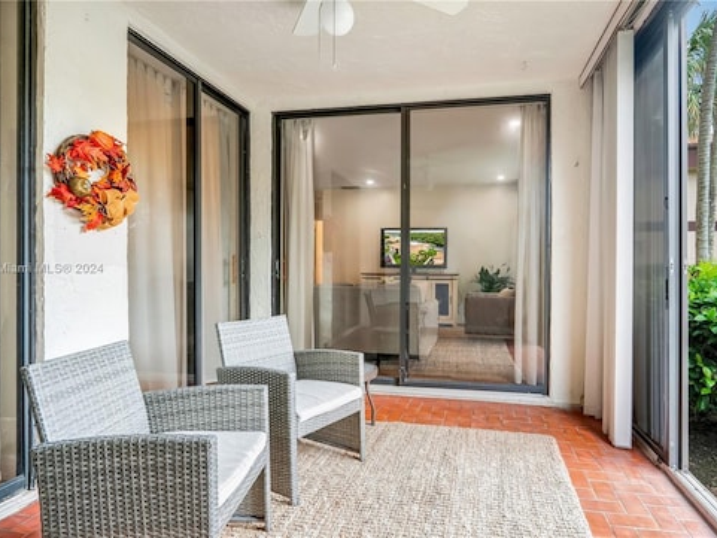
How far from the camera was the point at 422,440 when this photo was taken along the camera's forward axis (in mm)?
2586

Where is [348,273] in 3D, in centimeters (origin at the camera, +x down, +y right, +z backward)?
(4, -8, -386)

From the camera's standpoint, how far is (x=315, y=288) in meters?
3.97

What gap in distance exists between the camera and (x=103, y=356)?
164 cm

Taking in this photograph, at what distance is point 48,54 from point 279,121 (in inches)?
80.7

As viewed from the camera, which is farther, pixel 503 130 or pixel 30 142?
pixel 503 130

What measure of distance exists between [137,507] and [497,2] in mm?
2768

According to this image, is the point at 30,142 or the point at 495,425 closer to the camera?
the point at 30,142

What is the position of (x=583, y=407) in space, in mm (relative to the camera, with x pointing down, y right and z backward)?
(1047, 1708, -3063)

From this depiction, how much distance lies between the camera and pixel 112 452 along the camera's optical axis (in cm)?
124

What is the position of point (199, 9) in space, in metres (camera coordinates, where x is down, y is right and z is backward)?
(-1.50, -0.91, -2.51)

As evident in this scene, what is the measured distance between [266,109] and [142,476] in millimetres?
3375

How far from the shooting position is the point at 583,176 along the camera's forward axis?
3.14m

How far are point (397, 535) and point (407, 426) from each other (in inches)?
45.6

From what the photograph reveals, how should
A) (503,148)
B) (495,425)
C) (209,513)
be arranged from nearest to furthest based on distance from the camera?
(209,513) < (495,425) < (503,148)

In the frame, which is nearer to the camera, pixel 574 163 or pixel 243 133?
pixel 574 163

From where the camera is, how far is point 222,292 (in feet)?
12.1

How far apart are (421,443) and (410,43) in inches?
101

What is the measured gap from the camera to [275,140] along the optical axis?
3949mm

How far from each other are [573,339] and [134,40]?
3.66 meters

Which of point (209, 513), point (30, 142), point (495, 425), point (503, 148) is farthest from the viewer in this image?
point (503, 148)

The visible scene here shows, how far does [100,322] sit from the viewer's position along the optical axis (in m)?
2.34

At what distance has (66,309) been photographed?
2.17 meters
